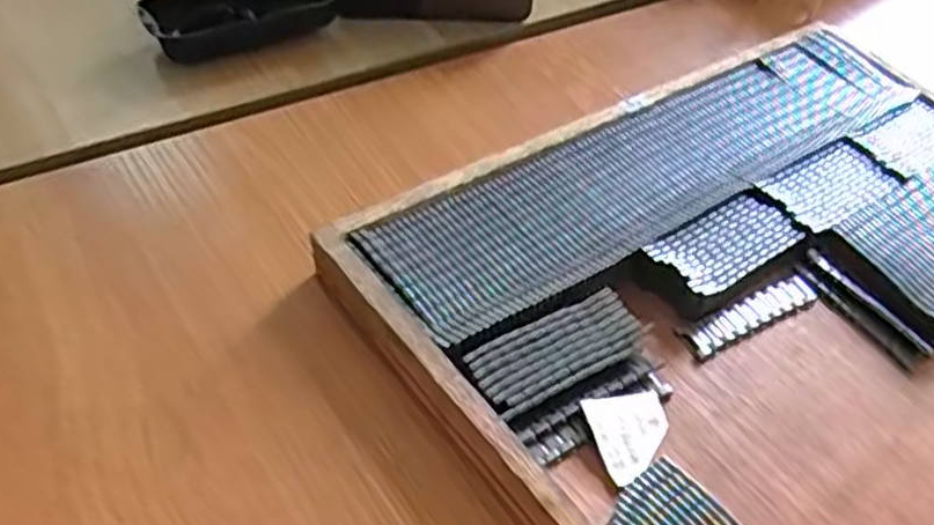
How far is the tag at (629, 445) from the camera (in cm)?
37.2
